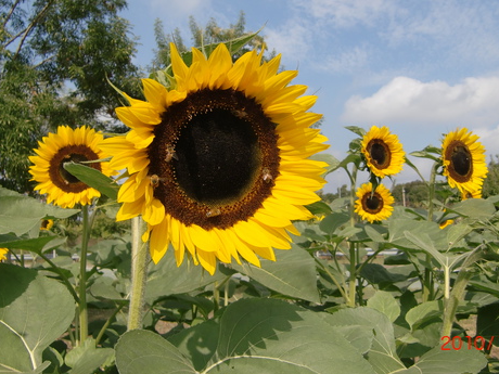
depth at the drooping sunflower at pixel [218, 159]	0.76 metres
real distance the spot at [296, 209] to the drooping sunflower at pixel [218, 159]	0.10 metres
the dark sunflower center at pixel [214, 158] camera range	0.76 metres
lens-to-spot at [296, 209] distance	0.77 metres
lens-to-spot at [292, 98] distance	0.76 metres
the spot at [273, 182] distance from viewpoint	0.78 metres
